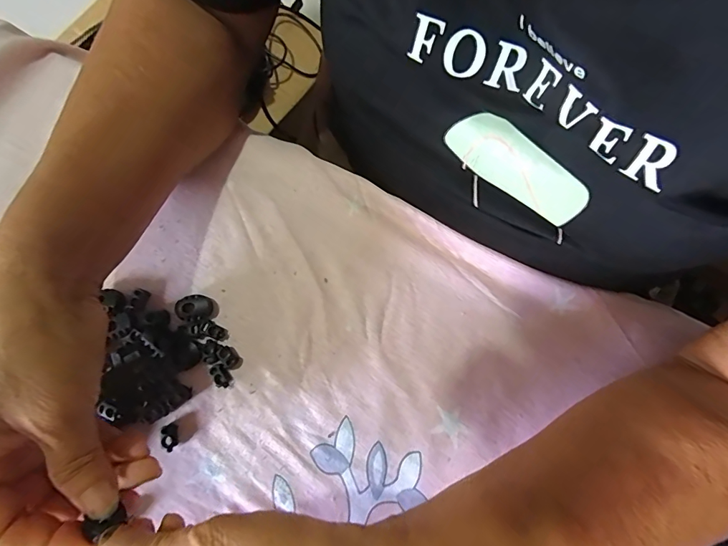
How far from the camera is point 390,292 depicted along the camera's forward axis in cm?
28.5

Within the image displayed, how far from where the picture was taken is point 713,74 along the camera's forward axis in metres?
0.142

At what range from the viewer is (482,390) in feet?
0.894

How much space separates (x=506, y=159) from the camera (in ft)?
0.709

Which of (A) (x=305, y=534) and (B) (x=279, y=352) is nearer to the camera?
(A) (x=305, y=534)

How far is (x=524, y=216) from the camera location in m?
0.242

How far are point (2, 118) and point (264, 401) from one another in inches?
10.85

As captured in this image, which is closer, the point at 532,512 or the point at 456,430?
the point at 532,512

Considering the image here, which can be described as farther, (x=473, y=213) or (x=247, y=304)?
(x=247, y=304)

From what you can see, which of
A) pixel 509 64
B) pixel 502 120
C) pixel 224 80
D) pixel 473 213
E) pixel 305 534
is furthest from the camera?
pixel 224 80

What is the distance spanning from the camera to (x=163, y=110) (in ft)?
0.807

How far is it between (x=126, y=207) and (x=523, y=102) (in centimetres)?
21.9

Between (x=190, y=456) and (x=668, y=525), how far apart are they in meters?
0.253

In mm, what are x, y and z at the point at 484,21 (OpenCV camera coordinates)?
(52, -108, 177)

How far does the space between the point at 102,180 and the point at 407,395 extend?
0.718 ft

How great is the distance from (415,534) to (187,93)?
26.9cm

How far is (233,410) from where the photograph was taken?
267mm

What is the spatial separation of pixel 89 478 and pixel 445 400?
198 millimetres

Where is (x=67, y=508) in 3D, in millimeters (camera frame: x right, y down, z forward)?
(-145, 115, 202)

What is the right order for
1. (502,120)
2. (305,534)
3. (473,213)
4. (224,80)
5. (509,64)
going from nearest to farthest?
1. (305,534)
2. (509,64)
3. (502,120)
4. (473,213)
5. (224,80)

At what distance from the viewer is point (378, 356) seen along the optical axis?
0.275 meters

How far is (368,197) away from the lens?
29.5 cm

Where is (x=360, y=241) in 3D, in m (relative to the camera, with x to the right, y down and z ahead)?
(-0.002, -0.022, 0.290)
